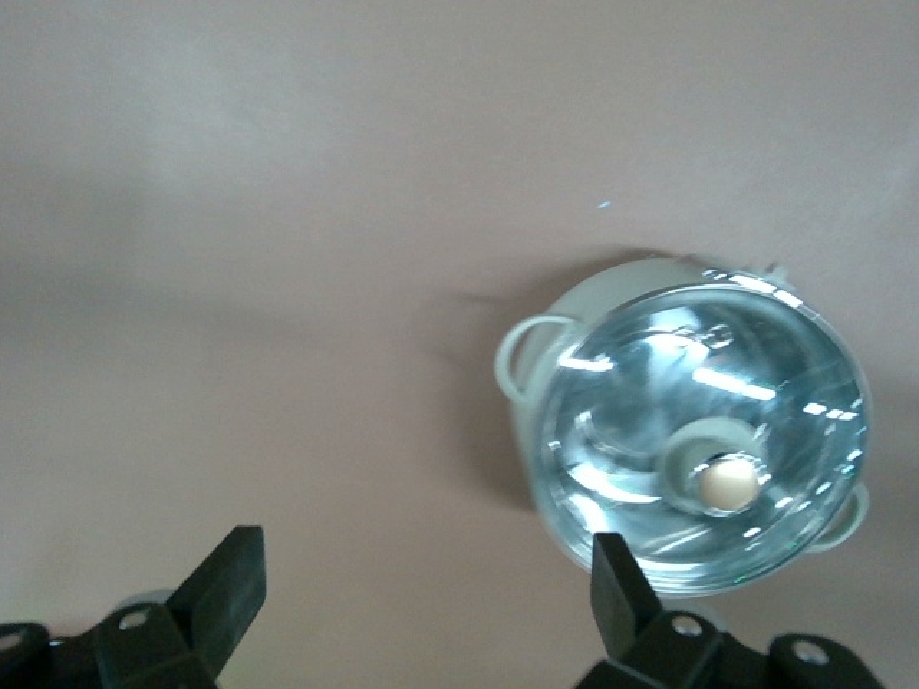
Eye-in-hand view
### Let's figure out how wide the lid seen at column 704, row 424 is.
23.3 cm

